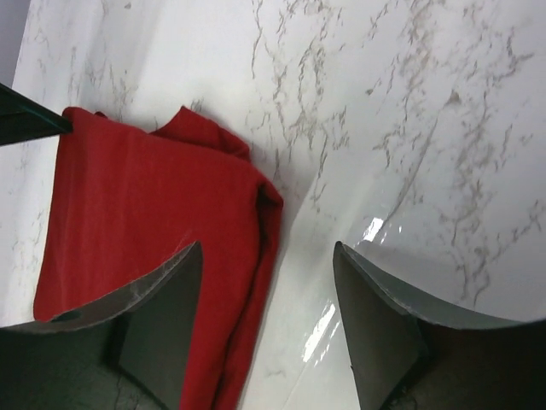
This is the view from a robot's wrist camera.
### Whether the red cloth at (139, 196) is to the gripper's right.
No

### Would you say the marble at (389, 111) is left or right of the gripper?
Right

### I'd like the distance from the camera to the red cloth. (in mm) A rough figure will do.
About 229 millimeters

